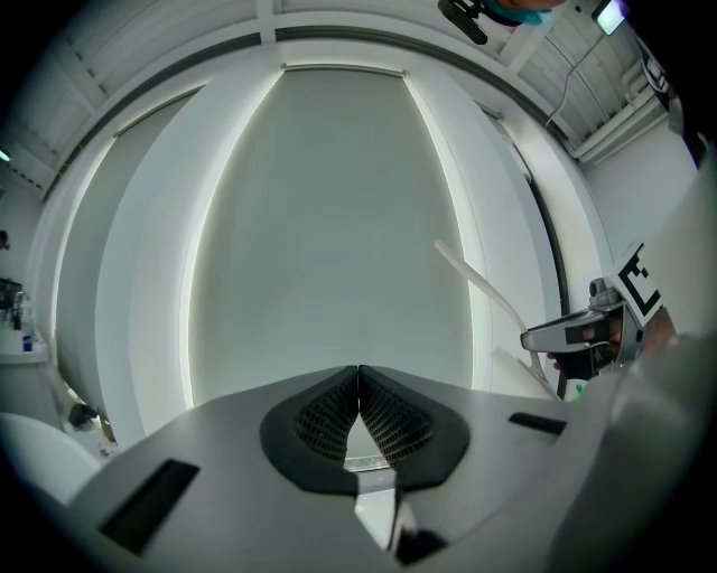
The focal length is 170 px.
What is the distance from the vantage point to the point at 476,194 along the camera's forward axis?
0.449 metres

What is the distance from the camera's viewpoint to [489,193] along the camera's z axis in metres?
0.405

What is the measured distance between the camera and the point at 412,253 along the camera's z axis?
0.465m

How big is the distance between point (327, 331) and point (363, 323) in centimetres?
9.0

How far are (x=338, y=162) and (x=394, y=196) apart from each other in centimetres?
22.4

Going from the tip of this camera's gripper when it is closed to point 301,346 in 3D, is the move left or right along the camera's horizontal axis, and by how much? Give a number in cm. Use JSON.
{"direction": "left", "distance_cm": 14.6}

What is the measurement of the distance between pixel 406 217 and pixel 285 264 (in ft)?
1.225

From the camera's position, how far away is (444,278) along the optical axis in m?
0.467

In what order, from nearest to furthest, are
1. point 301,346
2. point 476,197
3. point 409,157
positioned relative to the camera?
point 301,346 < point 476,197 < point 409,157

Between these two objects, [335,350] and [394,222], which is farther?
[394,222]

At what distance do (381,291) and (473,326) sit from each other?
1.038ft

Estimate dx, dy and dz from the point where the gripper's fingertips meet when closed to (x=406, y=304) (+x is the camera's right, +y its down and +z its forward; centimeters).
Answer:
(11.6, -0.1, 32.6)

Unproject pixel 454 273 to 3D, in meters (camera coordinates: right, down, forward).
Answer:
(0.289, -0.035, 0.475)

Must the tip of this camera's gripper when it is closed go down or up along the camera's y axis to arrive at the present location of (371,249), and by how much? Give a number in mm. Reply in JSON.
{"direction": "up", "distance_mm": 151}

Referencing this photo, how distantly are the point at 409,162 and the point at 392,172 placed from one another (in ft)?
0.334

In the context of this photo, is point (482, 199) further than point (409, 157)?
No

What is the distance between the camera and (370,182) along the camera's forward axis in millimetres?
493

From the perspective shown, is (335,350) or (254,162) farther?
(254,162)

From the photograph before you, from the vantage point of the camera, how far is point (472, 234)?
1.569 ft

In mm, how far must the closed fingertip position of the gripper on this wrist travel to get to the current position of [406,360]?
351

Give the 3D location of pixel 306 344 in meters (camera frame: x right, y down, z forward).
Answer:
(-0.127, 0.142, 0.384)

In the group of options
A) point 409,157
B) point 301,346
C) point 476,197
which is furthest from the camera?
point 409,157

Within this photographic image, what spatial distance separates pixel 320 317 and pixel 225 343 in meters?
0.267

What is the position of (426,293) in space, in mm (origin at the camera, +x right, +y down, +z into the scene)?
(186, 24, 450)

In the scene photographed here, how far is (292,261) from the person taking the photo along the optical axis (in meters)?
0.417

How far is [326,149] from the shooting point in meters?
0.502

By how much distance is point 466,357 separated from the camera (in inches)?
17.13
